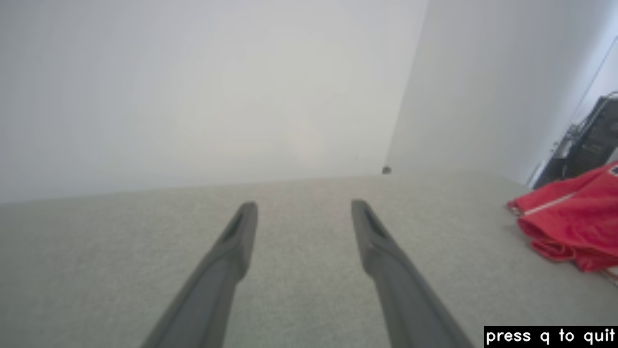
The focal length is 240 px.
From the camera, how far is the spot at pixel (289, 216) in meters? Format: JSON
{"result_m": 0.290}
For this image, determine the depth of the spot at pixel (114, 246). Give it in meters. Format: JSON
{"result_m": 0.223}
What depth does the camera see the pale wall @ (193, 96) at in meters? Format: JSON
{"result_m": 0.471}
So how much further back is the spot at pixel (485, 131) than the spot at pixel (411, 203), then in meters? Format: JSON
{"result_m": 0.509}
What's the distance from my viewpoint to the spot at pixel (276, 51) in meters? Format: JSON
{"result_m": 0.483}
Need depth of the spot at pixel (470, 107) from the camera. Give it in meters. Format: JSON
{"result_m": 0.766}
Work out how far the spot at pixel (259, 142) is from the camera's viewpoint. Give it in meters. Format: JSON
{"result_m": 0.564}
